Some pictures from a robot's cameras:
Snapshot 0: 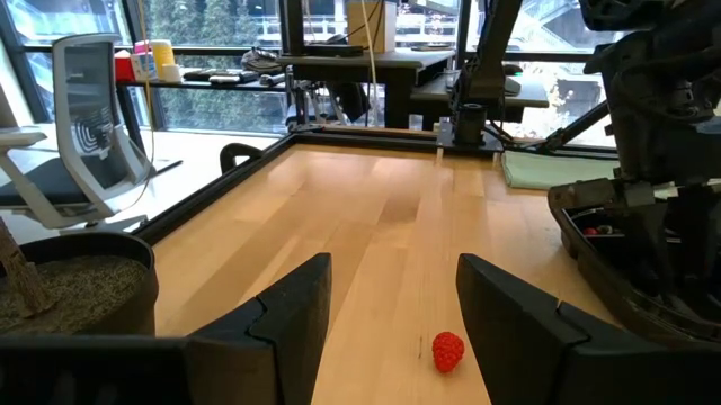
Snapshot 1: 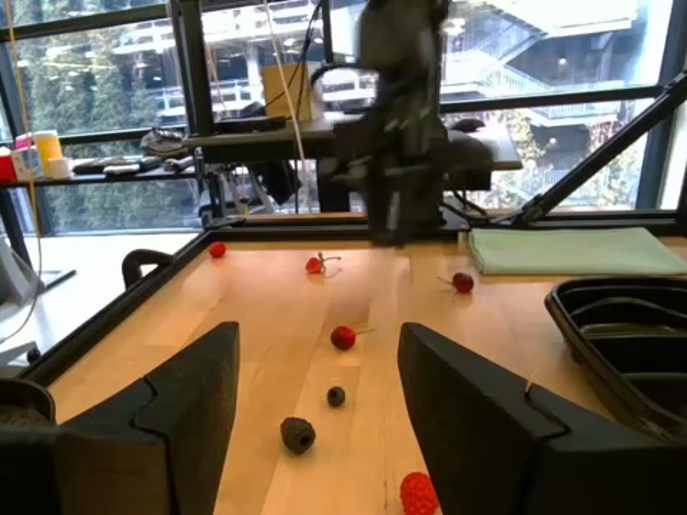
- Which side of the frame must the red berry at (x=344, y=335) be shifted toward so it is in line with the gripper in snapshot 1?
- left
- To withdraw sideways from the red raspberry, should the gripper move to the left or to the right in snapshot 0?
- left
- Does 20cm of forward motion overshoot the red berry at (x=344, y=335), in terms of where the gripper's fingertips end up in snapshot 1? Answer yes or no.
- no
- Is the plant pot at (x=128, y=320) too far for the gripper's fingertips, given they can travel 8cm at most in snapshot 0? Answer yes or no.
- yes
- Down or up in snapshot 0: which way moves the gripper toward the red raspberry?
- down
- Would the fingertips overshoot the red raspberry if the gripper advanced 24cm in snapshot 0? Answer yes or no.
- yes
